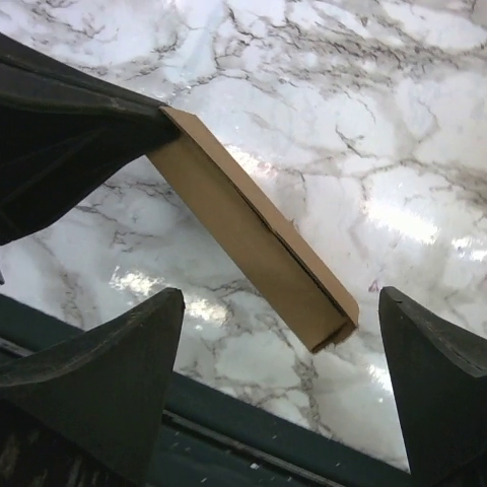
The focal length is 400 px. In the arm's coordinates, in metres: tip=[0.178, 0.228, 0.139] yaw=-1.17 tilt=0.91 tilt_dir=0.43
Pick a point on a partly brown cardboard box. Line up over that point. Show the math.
Partly brown cardboard box: at (263, 242)
Going straight down, the gripper lands at: (285, 291)
Offset right in the picture ≈ -0.010 m
Offset up in the picture ≈ 0.023 m
Picture right, in the arm's axes = (cos(yaw), sin(yaw)) = (cos(-1.17), sin(-1.17)) = (0.390, -0.921)
Picture up, in the arm's axes = (-sin(yaw), cos(yaw)) = (0.921, 0.390)
Move = offset right · picture right + offset up · picture up = -0.010 · (0.390, -0.921) + 0.023 · (0.921, 0.390) = (0.017, 0.018) m
Goal = tip + move = (0.178, 0.228) + (0.017, 0.018) = (0.195, 0.246) m
Length of the move = √(0.017² + 0.018²) = 0.025 m
Lined up already (within 0.02 m)? 0.025 ≥ 0.02, so no
